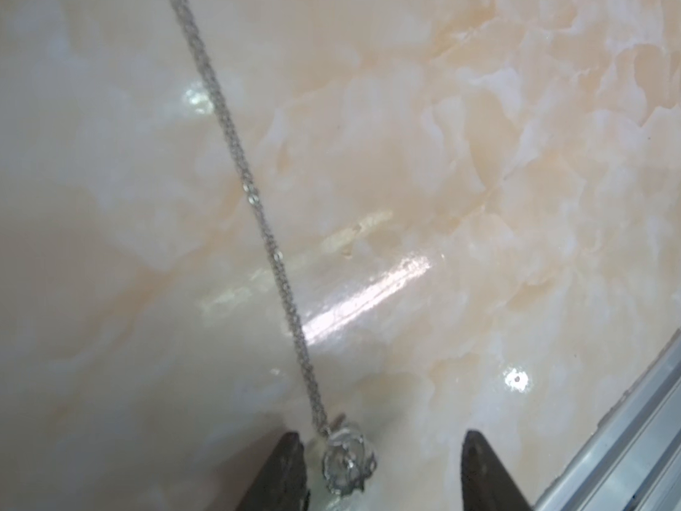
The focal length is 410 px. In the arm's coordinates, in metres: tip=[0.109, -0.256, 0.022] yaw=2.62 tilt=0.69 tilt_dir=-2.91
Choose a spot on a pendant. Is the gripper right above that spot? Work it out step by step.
Pendant: at (348, 460)
Going straight down, the gripper lands at: (358, 430)
Error right in the picture ≈ -0.003 m
Error up in the picture ≈ -0.007 m
Picture right, in the arm's axes = (cos(yaw), sin(yaw)) = (cos(2.62), sin(2.62)) = (-0.867, 0.498)
Picture up, in the arm's axes = (-sin(yaw), cos(yaw)) = (-0.498, -0.867)
Move = error right × picture right + error up × picture up = -0.003 × (-0.867, 0.498) + (-0.007) × (-0.498, -0.867) = (0.006, 0.005) m
New position = tip + move = (0.109, -0.256) + (0.006, 0.005) = (0.115, -0.251) m
Length of the move = √(0.006² + 0.005²) = 0.008 m
Lined up (within 0.02 m)? 0.008 < 0.02, so yes
